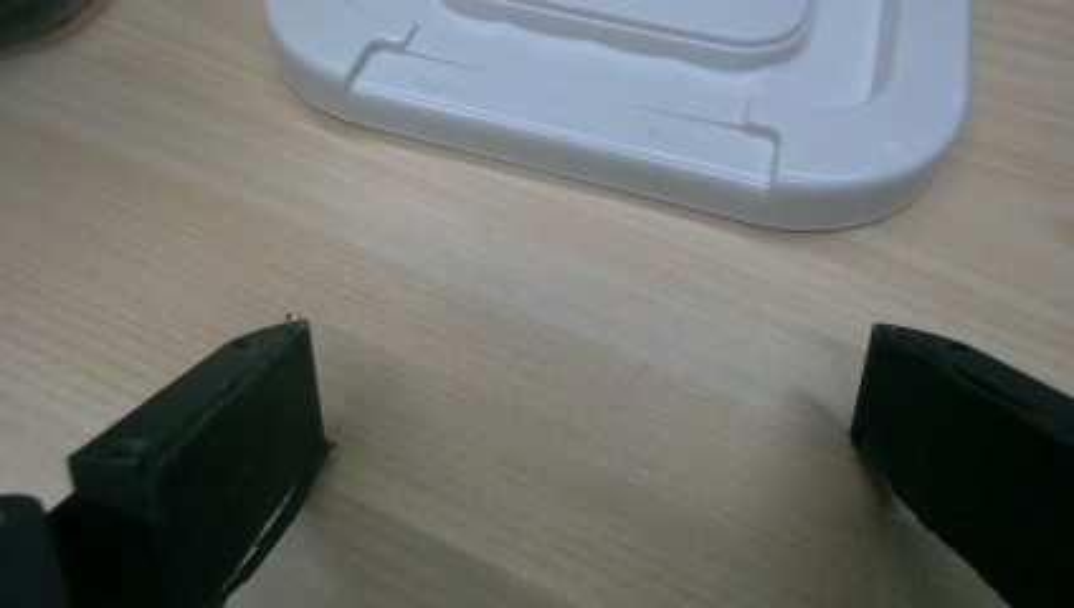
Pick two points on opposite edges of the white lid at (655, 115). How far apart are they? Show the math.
True size: about 13.7 cm
Opposite edges: (335, 115), (963, 115)
Size in the image = 963 - 335 = 628 px
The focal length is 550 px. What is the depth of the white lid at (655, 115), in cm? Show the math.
Distance from the camera = focal length * true size / size in the image = 550 * 13.7 / 628 = 12.0 cm
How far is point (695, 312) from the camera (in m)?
0.11
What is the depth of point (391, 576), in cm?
8.7
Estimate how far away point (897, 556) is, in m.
0.09
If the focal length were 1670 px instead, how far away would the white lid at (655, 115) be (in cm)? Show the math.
Distance from the camera = focal length * true size / size in the image = 1670 * 13.7 / 628 = 36.4 cm
